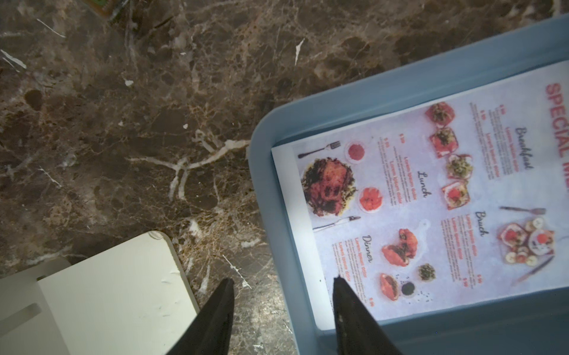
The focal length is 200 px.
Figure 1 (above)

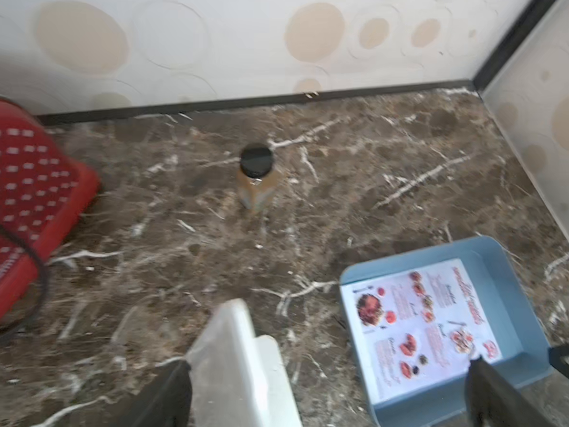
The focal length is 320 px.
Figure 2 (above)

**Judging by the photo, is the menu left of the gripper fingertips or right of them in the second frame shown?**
right

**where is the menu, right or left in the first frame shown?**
right

